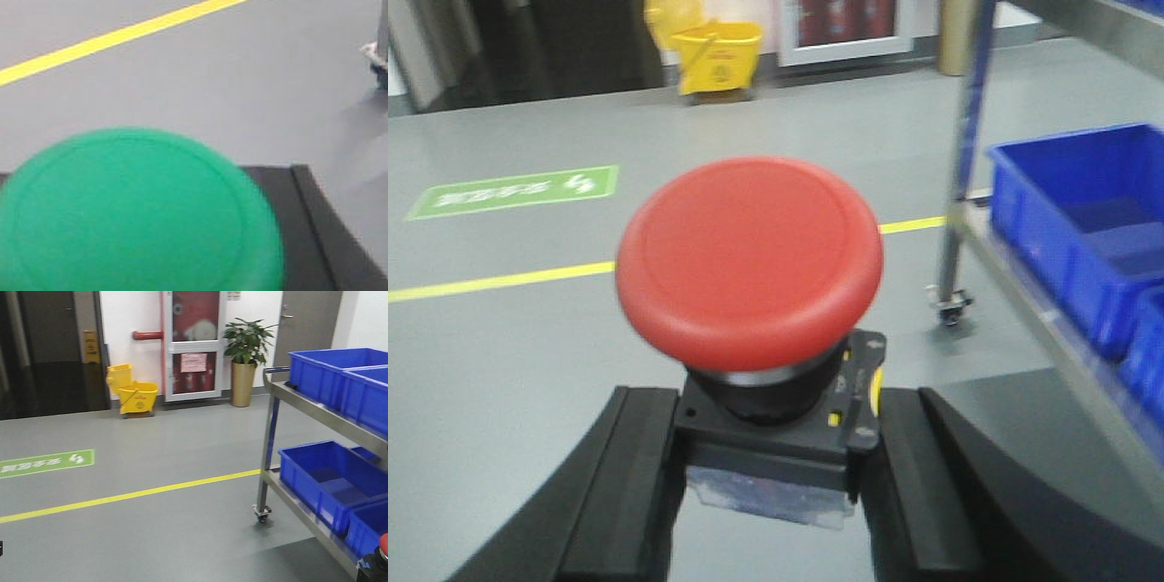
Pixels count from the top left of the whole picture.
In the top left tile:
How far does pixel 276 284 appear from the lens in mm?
94

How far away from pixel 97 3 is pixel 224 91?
1.688ft

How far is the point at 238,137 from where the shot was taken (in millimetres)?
1608

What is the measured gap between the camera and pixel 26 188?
0.333 feet

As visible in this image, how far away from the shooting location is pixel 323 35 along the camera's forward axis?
1868 millimetres

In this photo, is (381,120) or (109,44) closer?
(381,120)

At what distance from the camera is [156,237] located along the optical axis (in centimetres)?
9.6

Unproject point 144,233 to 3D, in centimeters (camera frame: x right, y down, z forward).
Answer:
(-0.6, 1.1, 9.6)

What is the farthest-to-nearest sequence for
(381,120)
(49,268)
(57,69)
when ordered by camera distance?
(57,69)
(381,120)
(49,268)

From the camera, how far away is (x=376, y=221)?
4.733 ft

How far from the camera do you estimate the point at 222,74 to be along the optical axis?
1.76 meters

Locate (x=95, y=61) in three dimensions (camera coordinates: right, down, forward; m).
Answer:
(-0.243, -0.203, 1.814)

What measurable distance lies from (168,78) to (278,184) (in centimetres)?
165.3

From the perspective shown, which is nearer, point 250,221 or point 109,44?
point 250,221

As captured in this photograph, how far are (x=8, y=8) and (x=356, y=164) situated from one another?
1.03 meters

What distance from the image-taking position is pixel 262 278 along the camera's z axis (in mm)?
93

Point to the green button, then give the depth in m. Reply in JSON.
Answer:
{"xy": [128, 254], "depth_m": 0.094}

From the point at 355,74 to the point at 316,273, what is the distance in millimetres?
1697
